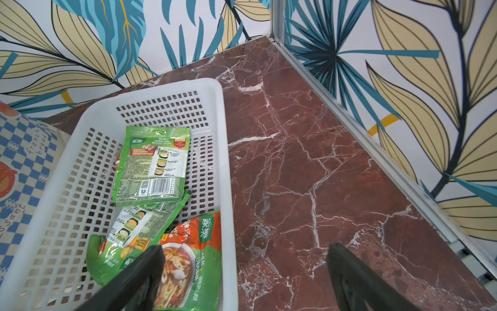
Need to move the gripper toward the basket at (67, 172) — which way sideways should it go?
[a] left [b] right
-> [a]
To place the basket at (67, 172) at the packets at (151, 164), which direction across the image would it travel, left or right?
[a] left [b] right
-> [b]
